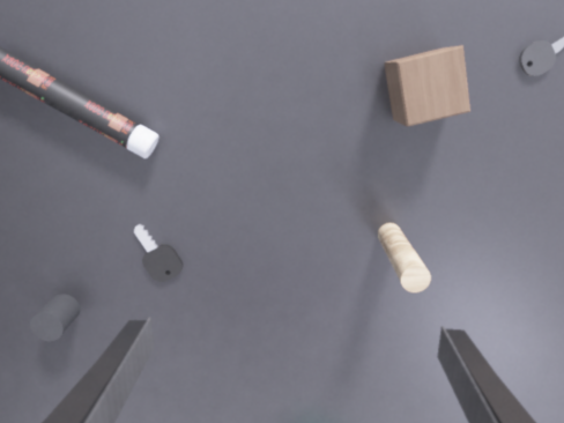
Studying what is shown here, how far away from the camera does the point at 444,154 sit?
0.306 m

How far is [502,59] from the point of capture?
0.286 m

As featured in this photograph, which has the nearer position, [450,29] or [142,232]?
[450,29]

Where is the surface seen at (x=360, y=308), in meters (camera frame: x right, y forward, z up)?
(0.061, 0.344, -0.075)

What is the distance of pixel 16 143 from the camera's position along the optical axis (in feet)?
1.015

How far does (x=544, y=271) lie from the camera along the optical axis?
33.2 centimetres

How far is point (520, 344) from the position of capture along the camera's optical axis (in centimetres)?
35.2

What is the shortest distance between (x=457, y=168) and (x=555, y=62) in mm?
89

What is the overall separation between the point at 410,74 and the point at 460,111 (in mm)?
37

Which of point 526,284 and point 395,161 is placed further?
point 526,284

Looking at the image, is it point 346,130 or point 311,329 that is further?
point 311,329

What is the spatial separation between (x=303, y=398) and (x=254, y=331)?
7.6 cm

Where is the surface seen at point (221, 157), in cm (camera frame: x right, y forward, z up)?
(-4.3, 31.0, 3.8)

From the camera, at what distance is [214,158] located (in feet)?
1.017

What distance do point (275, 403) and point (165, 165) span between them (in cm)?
21.9

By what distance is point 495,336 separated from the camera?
350 millimetres

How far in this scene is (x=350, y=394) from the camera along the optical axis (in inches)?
14.57
